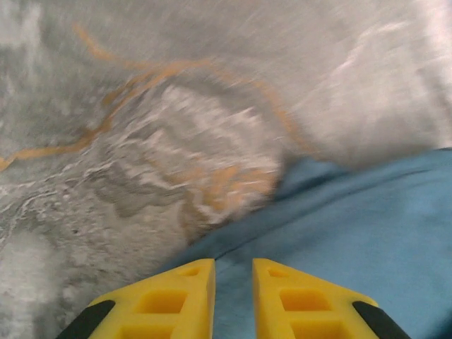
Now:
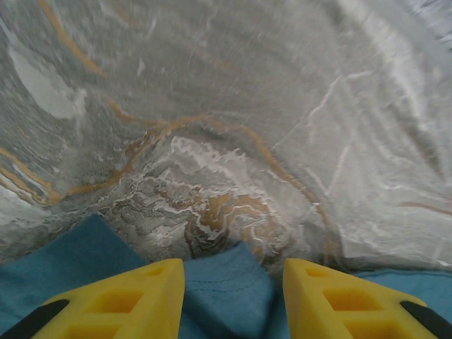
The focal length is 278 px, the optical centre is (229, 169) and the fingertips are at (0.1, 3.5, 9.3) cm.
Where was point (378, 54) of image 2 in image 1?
[417, 2]
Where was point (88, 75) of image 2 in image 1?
out of view
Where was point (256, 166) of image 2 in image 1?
[270, 132]
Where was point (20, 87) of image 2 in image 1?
out of view
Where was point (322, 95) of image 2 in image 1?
[351, 48]
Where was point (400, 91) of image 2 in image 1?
[436, 51]
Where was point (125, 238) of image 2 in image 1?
[100, 220]
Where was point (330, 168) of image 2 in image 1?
[354, 139]
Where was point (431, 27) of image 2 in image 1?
out of view
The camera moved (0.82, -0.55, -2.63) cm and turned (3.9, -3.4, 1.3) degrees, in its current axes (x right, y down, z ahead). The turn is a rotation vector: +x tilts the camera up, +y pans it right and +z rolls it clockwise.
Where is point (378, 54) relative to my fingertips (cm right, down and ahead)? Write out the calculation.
In image 1: (417, 2)
Lens distortion: small
Without the rotation = (417, 2) rotated by (-3.9, 3.4, -1.3) degrees = (430, 16)
Shift in x = 430 − 378 = 52 px
Pixels from centre = 430 − 229 = 201 px
Depth = (focal length × move right − pixels from centre × move ahead) / shift = (278 × 0.82 − 201 × (-2.63)) / 52 = (227.96 − (-528.63)) / 52 = 756.59 / 52 = 14.5 cm
Right of the camera ≈ 7.9 cm
Down from the camera ≈ -6.2 cm
From the fingertips = (right, down, depth) − fingertips = (7.9, -6.2, 14.5) − (0.1, 3.5, 9.3) = (7.8, -9.7, 5.2) cm
Between the fingers? no
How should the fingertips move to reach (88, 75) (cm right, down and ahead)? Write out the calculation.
In image 1: out of view, so can't triangulate
Estimated depth ≈ 9.8 cm
Right of the camera = (x − centre x) × depth / focal length = (88 − 229) × 9.8 / 278 = -5.0 cm
Down from the camera = (y − centre y) × depth / focal length = (75 − 169) × 9.8 / 278 = -3.3 cm
From the fingertips = (right, down, depth) − fingertips = (-5.0, -3.3, 9.8) − (0.1, 3.5, 9.3) = (-5.1, -6.8, 0.5) cm
Between the fingers? no
